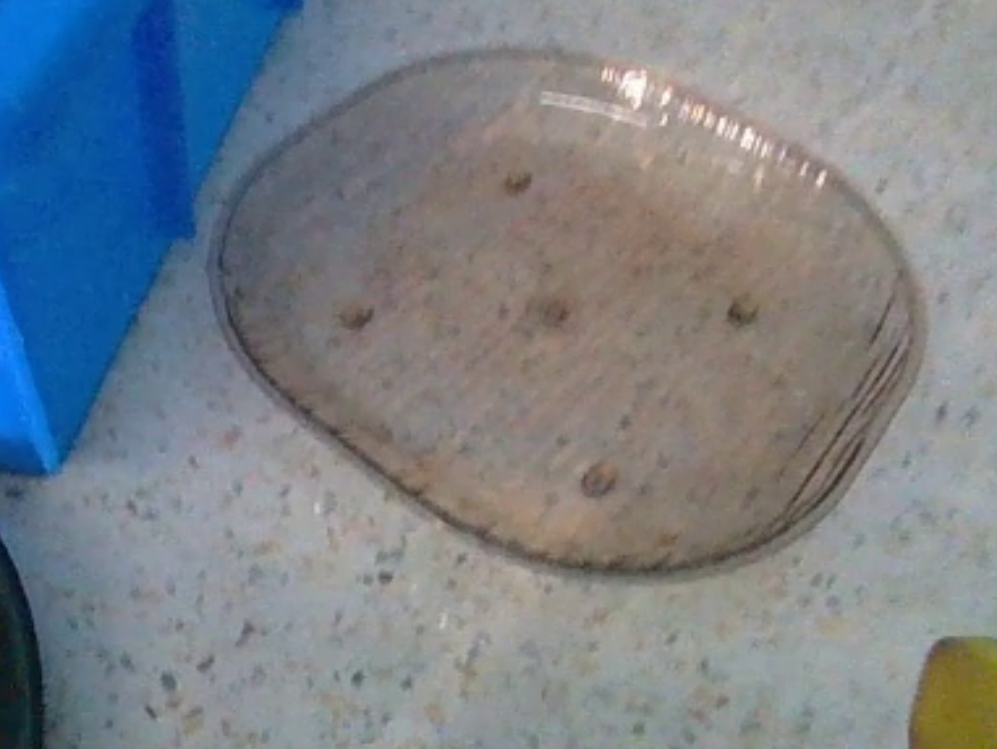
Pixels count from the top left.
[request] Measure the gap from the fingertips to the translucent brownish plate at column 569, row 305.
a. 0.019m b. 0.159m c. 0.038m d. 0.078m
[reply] b. 0.159m
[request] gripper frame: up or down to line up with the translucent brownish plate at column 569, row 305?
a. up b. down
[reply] b. down
